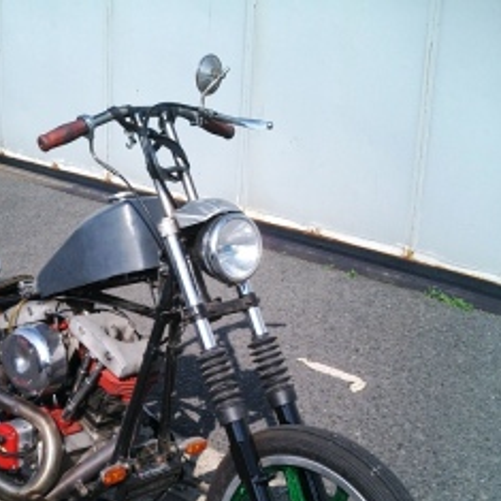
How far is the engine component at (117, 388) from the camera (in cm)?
259.4
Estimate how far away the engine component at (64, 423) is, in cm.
273.2
